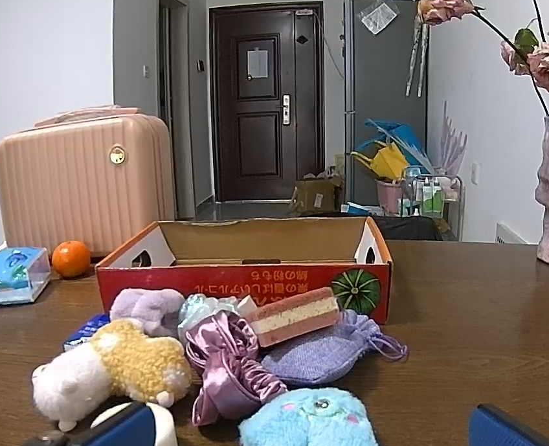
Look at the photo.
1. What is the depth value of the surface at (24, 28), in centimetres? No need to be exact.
About 279 cm.
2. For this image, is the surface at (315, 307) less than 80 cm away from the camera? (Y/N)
Y
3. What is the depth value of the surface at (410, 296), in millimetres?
580 mm or so.
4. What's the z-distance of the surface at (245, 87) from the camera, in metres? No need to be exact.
Around 4.89 m.
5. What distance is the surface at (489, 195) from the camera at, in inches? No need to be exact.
I'd estimate 69 in.
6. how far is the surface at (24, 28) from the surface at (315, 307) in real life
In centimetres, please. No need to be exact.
Around 330 cm, point to point.
